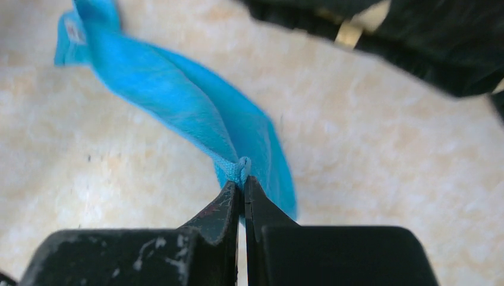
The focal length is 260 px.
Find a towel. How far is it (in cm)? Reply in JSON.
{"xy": [167, 84], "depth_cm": 34.0}
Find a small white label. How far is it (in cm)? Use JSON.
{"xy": [76, 35], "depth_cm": 38.0}
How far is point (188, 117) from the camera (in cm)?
29.6
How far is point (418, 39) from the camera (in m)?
0.33
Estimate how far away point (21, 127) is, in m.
0.36
